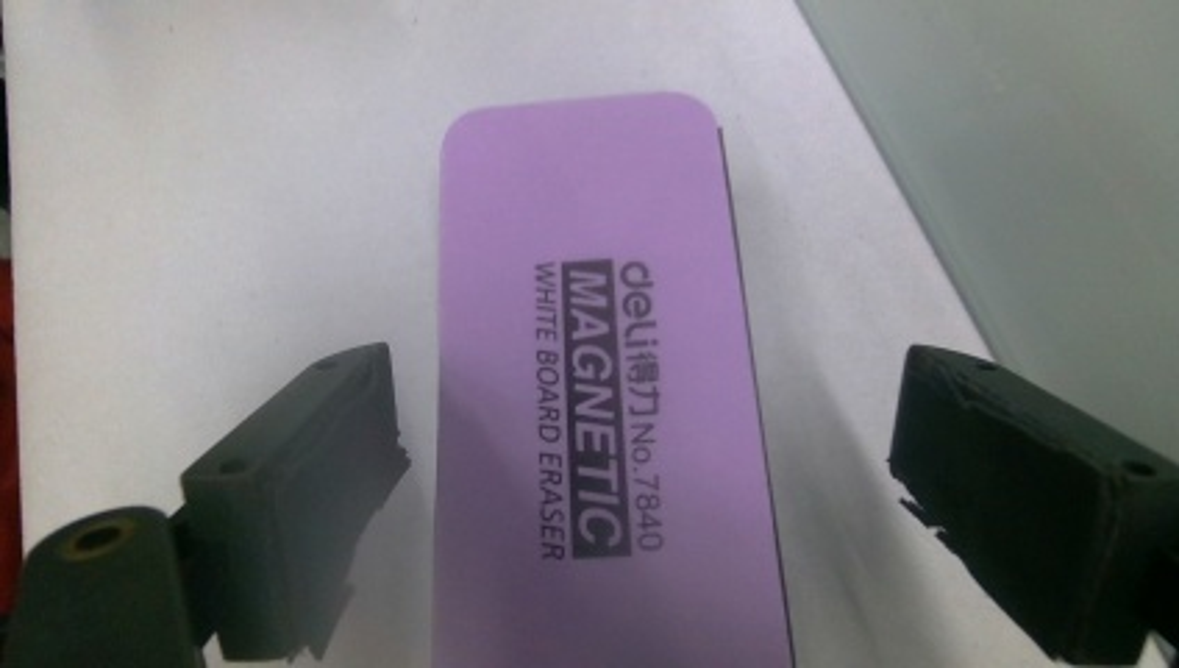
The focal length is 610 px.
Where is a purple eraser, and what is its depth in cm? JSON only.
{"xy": [607, 569], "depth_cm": 8.6}
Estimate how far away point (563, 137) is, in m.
0.108
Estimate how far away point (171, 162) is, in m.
0.144
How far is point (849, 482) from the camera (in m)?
0.114
